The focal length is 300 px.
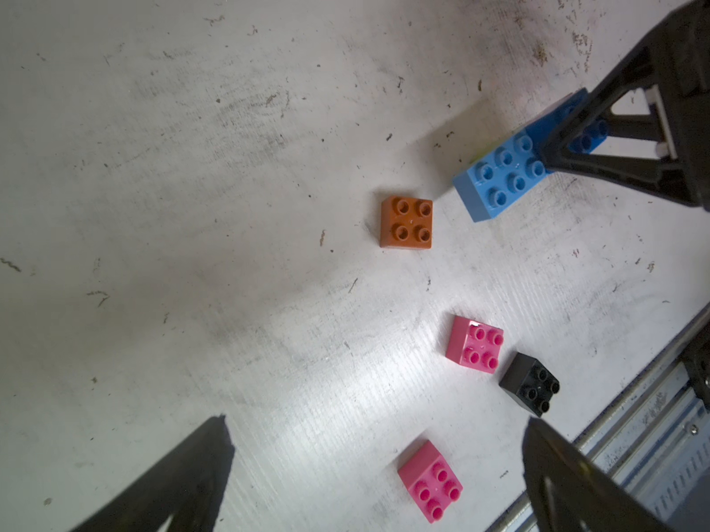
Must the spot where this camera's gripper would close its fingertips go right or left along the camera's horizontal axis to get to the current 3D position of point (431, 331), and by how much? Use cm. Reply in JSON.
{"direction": "right", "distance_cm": 5.2}

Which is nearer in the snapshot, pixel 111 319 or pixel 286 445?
pixel 111 319

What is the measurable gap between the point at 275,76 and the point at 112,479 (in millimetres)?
244

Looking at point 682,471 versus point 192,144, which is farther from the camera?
point 682,471

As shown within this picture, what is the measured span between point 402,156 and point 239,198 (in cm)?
11.6

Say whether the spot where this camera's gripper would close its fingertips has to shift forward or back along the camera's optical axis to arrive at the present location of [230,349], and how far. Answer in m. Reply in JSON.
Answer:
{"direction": "forward", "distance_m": 0.095}

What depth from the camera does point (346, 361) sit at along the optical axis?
206 mm

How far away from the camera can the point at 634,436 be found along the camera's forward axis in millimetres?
266

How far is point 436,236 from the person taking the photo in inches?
8.77

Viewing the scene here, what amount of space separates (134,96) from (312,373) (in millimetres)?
188

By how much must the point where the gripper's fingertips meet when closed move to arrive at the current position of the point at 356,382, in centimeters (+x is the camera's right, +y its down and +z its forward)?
(-0.5, 2.6, 11.3)

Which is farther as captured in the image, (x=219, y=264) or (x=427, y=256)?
(x=427, y=256)

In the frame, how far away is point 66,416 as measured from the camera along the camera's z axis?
0.17 metres

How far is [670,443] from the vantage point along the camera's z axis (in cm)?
27.3

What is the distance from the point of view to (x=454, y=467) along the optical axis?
22.5 cm

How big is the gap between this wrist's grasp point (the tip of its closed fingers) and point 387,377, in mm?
122

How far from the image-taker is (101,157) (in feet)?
0.58

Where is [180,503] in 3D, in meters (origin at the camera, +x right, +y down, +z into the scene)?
(-0.042, 0.055, 0.076)

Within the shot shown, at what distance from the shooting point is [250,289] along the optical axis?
0.19 meters

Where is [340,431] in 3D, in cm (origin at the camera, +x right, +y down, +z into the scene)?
(-0.9, 10.6, 20.5)

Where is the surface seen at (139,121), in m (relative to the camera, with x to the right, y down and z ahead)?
(-0.124, -0.078, 0.181)

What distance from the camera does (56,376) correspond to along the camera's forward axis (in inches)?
6.72

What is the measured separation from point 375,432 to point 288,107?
21.8 cm

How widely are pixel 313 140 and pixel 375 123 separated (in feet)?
0.15

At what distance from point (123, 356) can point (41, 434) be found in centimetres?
5.1
